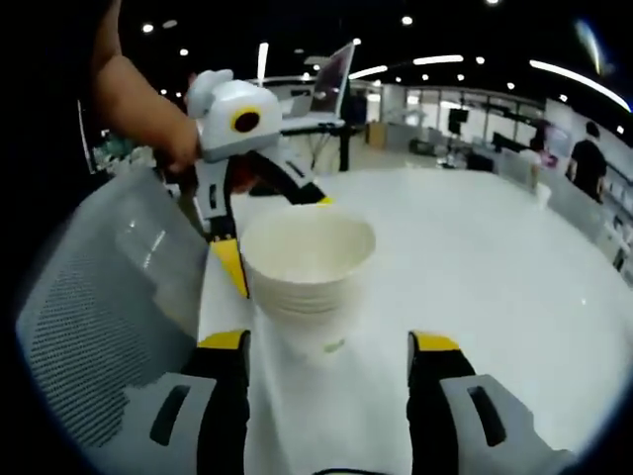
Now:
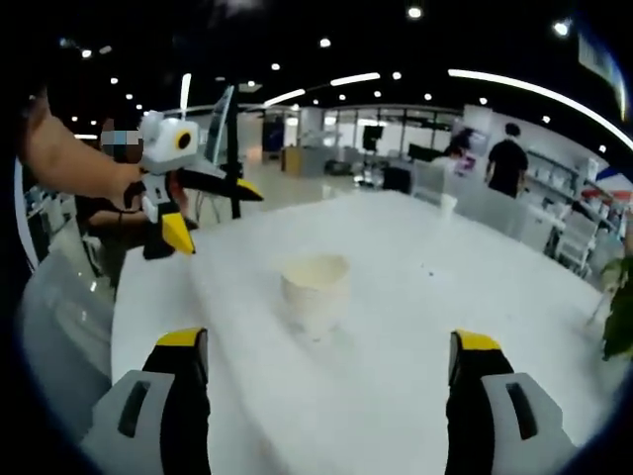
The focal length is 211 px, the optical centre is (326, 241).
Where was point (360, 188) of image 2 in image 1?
[443, 169]
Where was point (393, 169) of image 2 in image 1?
[477, 156]
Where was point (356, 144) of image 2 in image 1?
[440, 127]
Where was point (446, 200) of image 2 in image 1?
[539, 189]
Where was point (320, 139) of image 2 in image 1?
[404, 117]
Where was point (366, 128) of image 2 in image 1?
[451, 110]
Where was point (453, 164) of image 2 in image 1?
[538, 159]
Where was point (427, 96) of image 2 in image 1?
[510, 85]
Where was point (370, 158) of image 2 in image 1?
[454, 142]
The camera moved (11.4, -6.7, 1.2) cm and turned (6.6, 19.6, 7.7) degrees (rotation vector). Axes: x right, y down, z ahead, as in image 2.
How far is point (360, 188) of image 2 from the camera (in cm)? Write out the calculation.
Same point in image 1: (443, 169)
Lens distortion: too large to triangulate
Depth by eye ≈ 454.4 cm
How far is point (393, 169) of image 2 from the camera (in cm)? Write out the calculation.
Same point in image 1: (477, 156)
Lens distortion: too large to triangulate
Depth by eye ≈ 439.2 cm
